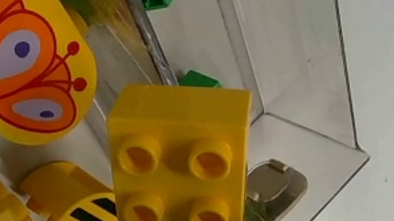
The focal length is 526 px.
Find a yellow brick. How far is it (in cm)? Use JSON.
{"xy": [180, 200], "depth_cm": 12.5}
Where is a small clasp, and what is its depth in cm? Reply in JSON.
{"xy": [274, 188], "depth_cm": 25.3}
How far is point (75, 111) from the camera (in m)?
0.167
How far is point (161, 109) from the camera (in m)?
0.118
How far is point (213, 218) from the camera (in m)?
0.128
